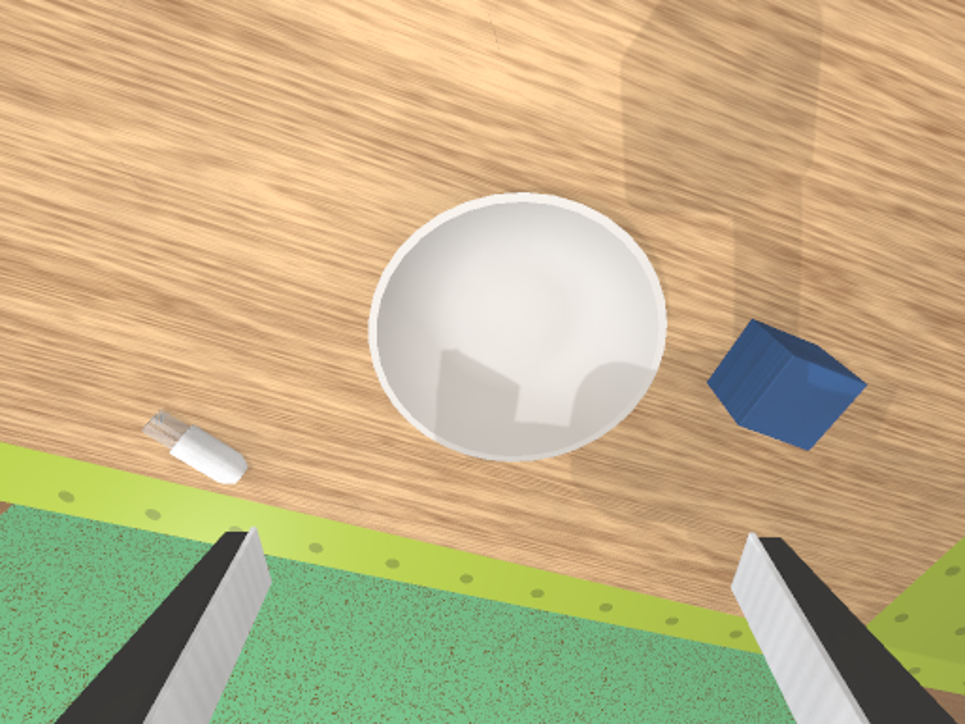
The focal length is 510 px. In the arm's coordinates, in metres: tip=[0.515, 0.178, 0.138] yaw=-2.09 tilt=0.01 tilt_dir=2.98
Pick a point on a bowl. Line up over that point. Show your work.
Bowl: pixel (517, 327)
Where the gripper would land: (493, 301)
Offset right in the picture ~ 0.010 m
Offset up in the picture ~ -0.012 m
Picture right, in the arm's axes = (cos(yaw), sin(yaw)) = (cos(-2.09), sin(-2.09)) = (-0.496, -0.868)
Picture up, in the arm's axes = (-sin(yaw), cos(yaw)) = (0.868, -0.496)
Move = offset right * picture right + offset up * picture up = 0.010 * (-0.496, -0.868) + (-0.012) * (0.868, -0.496) = (-0.015, -0.003) m
New position = tip + move = (0.515, 0.178) + (-0.015, -0.003) = (0.500, 0.175) m
Length of the move = sqrt((-0.015)**2 + (-0.003)**2) = 0.015 m
Already lined up (within 0.02 m)? 0.015 < 0.02, so yes
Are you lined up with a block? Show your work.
Block: pixel (783, 385)
Where the gripper would land: (493, 301)
Offset right in the picture ~ 0.110 m
Offset up in the picture ~ -0.021 m
Picture right, in the arm's axes = (cos(yaw), sin(yaw)) = (cos(-2.09), sin(-2.09)) = (-0.496, -0.868)
Picture up, in the arm's axes = (-sin(yaw), cos(yaw)) = (0.868, -0.496)
Move = offset right * picture right + offset up * picture up = 0.110 * (-0.496, -0.868) + (-0.021) * (0.868, -0.496) = (-0.073, -0.085) m
New position = tip + move = (0.515, 0.178) + (-0.073, -0.085) = (0.442, 0.093) m
Length of the move = sqrt((-0.073)**2 + (-0.085)**2) = 0.112 m
Lined up (within 0.02 m)? 0.112 >= 0.02, so no
